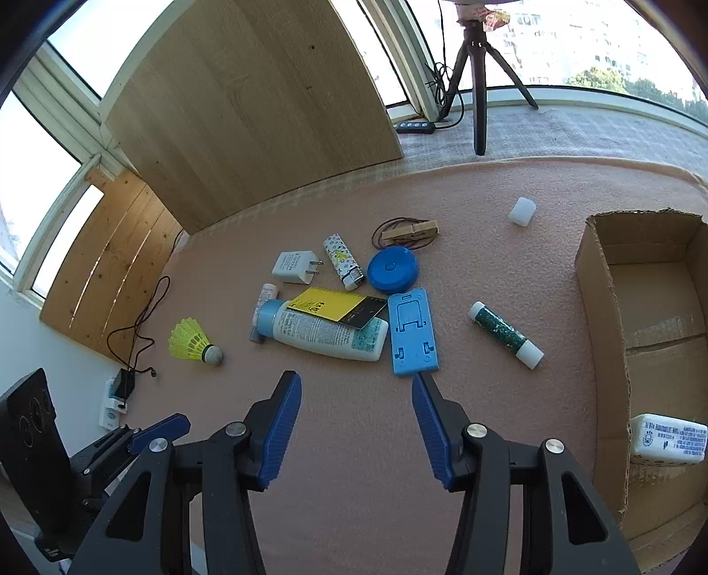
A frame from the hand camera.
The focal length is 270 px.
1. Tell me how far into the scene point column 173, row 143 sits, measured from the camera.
~372 mm
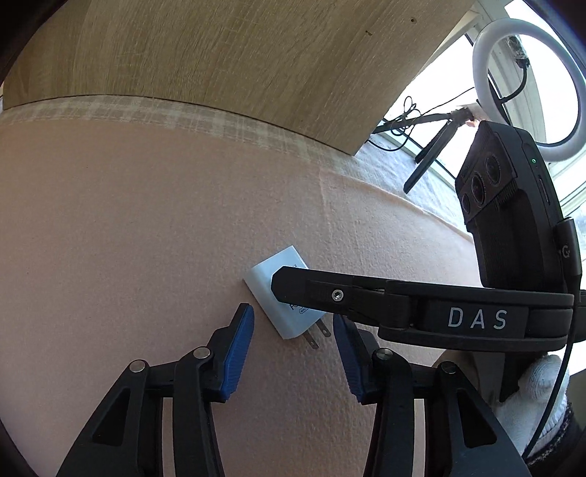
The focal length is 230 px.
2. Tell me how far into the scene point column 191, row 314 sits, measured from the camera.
~117 mm
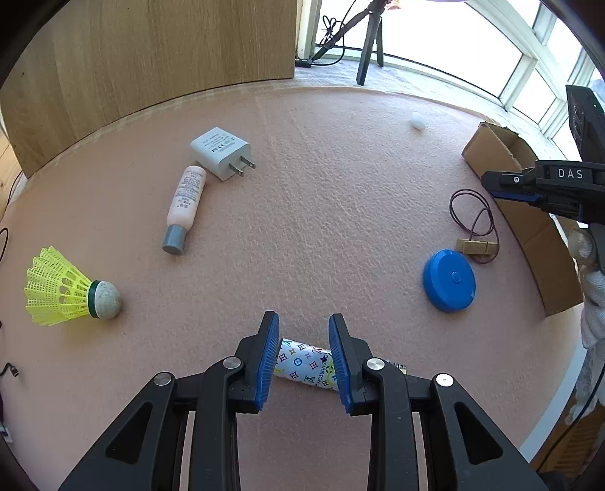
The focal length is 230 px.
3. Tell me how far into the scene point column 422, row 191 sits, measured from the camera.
~202 mm
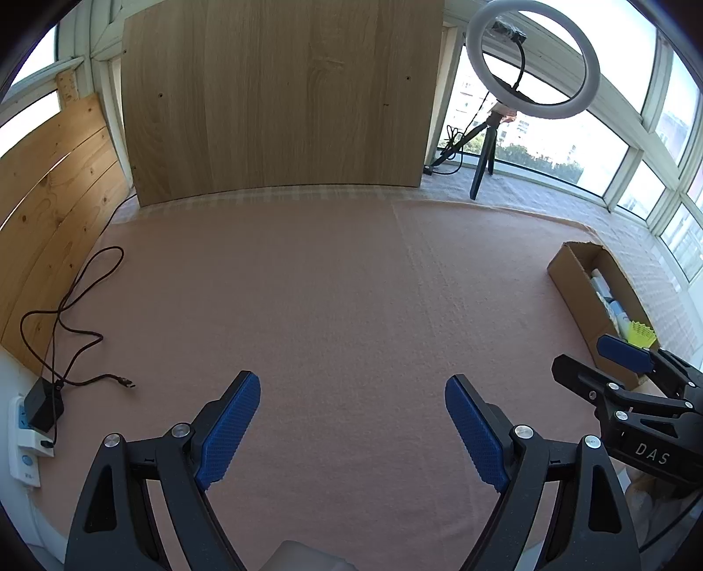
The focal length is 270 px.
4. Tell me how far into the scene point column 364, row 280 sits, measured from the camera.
~322 mm
